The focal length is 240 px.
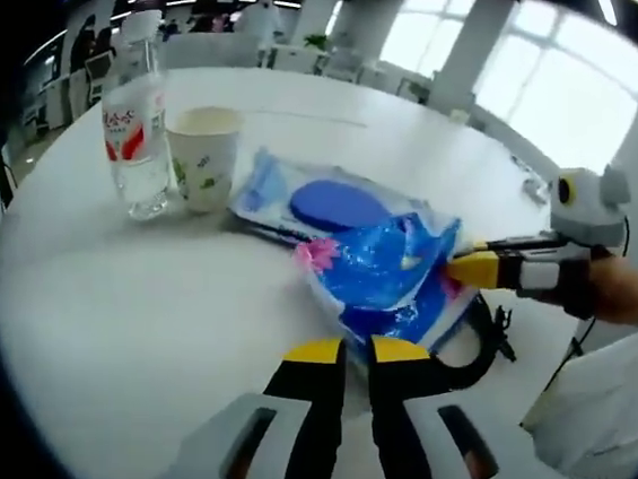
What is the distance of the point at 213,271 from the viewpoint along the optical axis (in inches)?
6.76

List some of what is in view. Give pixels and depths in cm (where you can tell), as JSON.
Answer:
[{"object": "blue plastic bag", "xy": [387, 273], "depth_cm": 15.4}, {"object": "white worktop", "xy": [133, 307]}]

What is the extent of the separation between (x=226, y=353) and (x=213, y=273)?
0.062 metres

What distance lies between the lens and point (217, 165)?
0.575 ft

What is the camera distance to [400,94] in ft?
8.572

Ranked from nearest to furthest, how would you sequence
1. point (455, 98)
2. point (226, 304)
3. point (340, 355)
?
point (340, 355) → point (226, 304) → point (455, 98)

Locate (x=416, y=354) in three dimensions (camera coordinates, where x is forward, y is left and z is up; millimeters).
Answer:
(85, -39, -47)

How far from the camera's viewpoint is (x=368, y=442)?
109 mm

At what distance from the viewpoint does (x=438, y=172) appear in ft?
1.369

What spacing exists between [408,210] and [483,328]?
0.157 meters

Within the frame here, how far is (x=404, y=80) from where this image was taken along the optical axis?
246.6 centimetres

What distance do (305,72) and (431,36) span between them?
6.330ft

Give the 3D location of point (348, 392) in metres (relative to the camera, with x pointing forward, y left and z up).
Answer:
(0.132, -0.016, -0.099)

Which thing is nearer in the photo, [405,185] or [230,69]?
[405,185]

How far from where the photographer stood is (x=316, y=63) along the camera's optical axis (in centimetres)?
248.7

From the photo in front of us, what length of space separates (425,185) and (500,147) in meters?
1.431

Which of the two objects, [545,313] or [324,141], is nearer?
[545,313]

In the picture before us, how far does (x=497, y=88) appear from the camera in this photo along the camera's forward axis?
5.344ft
